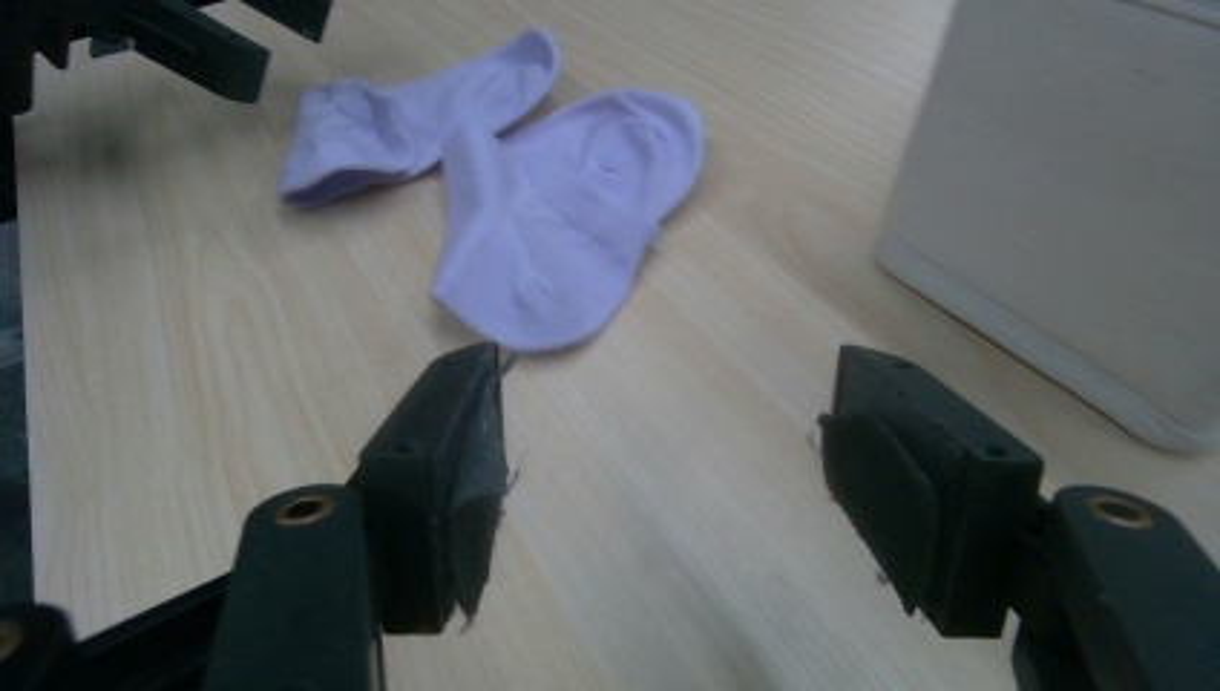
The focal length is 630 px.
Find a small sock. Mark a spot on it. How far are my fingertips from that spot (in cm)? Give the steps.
Where the fingertips would meet: at (658, 381), depth ≈ 11.2 cm
Small sock: at (369, 131), depth ≈ 27.4 cm
Forward = object depth − fingertip depth = 27.4 − 11.2 = 16.2 cm
Right of the fingertips ≈ -11.4 cm
Down from the fingertips ≈ -10.1 cm
Straight-line distance = √(forward² + right² + down²) = √(16.2² + (-11.4)² + (-10.1)²) = 22.2 cm
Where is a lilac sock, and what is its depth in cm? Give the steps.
Position in the image: (565, 194)
Edges: (448, 209), (657, 226)
Size in the image = √((657 − 448)² + (226 − 209)²) = 210 px
Real size ≈ 7.6 cm
Distance = focal length × real size / size in the image = 630 × 7.6 / 210 = 22.8 cm
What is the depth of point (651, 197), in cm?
23.3
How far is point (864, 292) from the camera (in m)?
0.208
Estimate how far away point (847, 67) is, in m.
0.302
